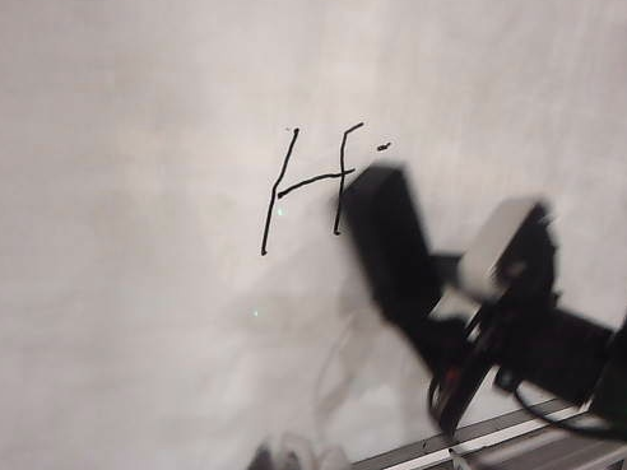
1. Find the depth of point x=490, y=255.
0.326 metres.
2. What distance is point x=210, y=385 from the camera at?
0.411 metres.
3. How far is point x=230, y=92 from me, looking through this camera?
0.343 metres.
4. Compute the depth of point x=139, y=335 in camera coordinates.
0.369 metres.
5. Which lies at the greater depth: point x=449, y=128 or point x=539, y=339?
Point x=449, y=128.
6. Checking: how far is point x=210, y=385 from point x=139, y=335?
0.071 metres.
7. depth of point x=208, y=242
0.370 metres.
